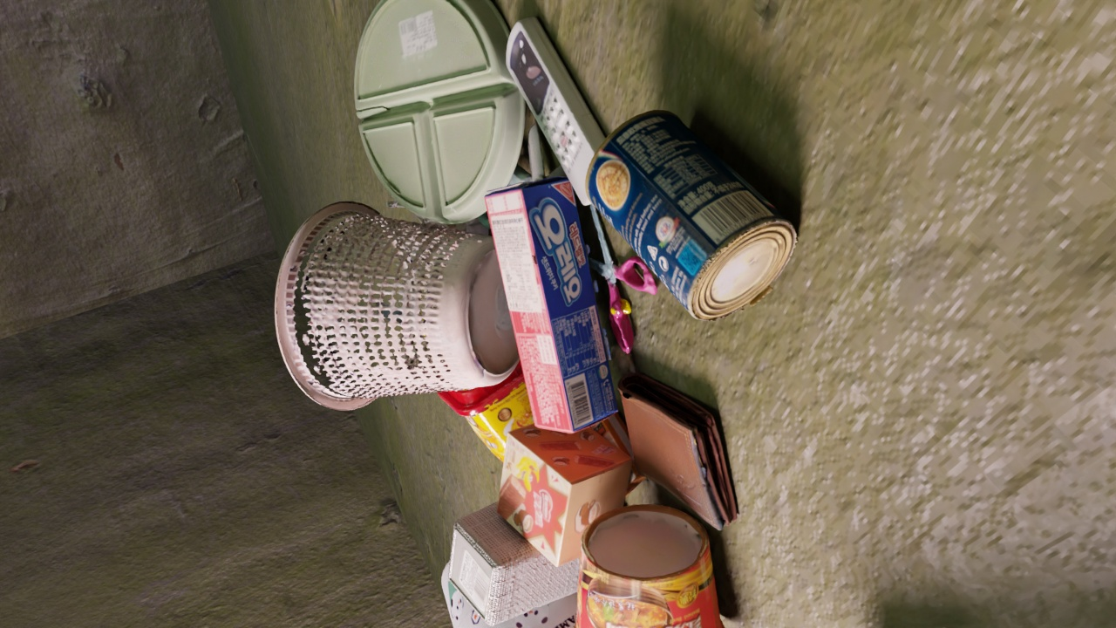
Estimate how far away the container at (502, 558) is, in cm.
78.8
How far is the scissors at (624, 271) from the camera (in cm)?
65.3
